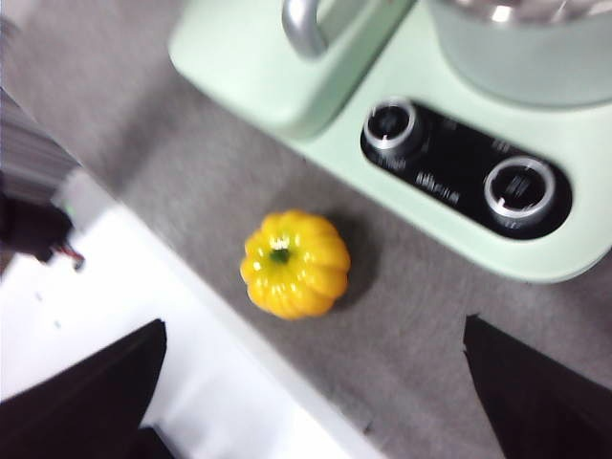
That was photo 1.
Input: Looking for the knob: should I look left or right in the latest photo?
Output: Right
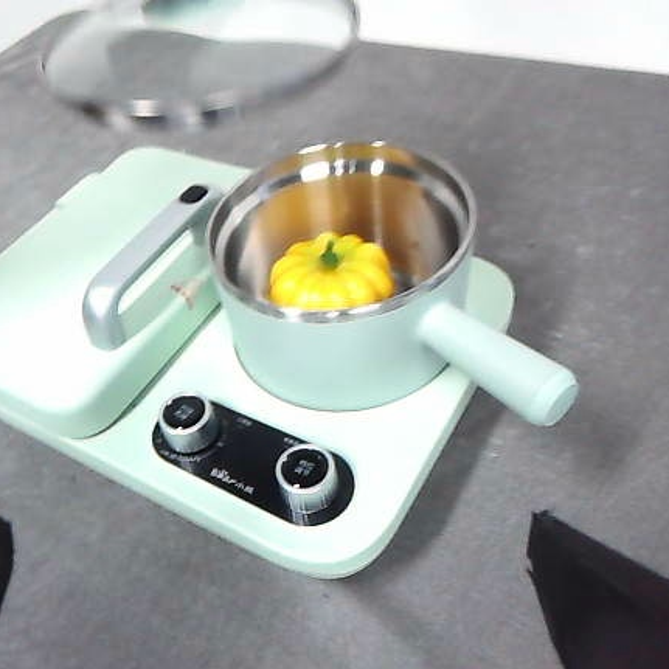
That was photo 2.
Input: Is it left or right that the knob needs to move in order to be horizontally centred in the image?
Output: Right
